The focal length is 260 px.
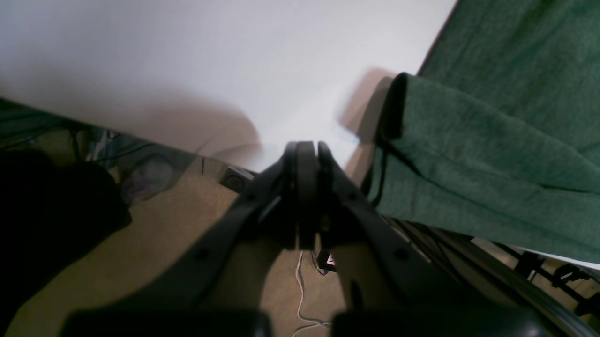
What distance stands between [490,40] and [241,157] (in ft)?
0.501

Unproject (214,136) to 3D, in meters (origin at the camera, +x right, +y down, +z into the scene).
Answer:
(-0.047, -0.018, 0.133)

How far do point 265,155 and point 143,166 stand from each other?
0.800 meters

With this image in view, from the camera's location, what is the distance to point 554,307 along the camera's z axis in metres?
0.305

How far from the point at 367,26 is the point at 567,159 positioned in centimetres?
15.8

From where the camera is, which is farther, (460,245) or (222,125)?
(460,245)

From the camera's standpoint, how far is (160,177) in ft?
2.626

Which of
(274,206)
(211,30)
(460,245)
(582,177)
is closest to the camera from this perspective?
(274,206)

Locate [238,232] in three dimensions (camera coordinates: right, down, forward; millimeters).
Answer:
(-19, 17, 72)

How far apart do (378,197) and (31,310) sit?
136.4 cm

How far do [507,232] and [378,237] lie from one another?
0.532 ft

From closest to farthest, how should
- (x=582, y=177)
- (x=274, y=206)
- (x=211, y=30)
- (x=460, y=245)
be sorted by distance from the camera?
(x=274, y=206) → (x=211, y=30) → (x=582, y=177) → (x=460, y=245)

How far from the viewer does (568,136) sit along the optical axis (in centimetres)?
16.4

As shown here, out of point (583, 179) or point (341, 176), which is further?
point (583, 179)

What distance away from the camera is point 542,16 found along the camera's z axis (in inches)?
5.62

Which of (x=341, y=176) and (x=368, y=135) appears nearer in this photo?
(x=341, y=176)

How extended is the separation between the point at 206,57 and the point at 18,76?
8.5 centimetres

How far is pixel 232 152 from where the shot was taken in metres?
0.137

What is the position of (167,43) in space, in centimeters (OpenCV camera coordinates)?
(-6.5, -6.0, 11.9)

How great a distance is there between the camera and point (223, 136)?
134mm

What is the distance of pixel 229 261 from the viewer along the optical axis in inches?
2.50

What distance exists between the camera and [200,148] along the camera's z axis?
13.4 cm

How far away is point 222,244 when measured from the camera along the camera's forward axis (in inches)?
2.65
